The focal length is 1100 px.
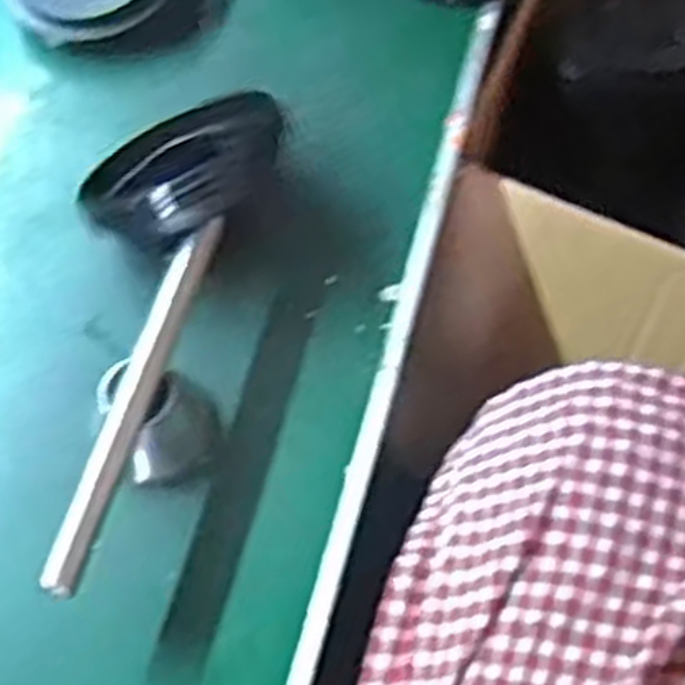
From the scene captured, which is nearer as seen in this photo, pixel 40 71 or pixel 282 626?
pixel 282 626

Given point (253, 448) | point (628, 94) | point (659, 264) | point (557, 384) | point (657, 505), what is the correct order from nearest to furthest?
1. point (657, 505)
2. point (557, 384)
3. point (253, 448)
4. point (659, 264)
5. point (628, 94)

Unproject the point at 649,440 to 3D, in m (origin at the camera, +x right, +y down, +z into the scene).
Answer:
(0.131, 0.041, 0.482)

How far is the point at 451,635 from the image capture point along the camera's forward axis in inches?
18.14

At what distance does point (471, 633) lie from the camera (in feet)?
1.499

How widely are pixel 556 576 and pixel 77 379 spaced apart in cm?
28.4

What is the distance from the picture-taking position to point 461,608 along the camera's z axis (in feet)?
1.528

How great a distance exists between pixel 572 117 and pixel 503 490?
0.352m

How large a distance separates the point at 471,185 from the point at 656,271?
12.3 cm

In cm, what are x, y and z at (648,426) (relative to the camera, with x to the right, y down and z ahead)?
(13.2, 3.6, 48.6)

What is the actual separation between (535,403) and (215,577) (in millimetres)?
186

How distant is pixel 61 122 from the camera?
0.669 meters

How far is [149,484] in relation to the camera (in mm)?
583

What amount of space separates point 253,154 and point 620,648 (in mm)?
318

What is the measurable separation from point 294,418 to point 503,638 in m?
0.194

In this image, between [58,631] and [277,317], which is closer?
[58,631]

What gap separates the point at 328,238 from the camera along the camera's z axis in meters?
0.627

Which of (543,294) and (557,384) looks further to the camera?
(543,294)

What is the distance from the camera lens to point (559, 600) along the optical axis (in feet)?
1.483

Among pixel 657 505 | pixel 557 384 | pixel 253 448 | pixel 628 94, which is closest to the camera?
pixel 657 505

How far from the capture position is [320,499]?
1.956 ft

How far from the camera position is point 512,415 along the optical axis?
1.730 ft

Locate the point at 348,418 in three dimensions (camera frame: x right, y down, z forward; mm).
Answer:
(3, 41, 607)
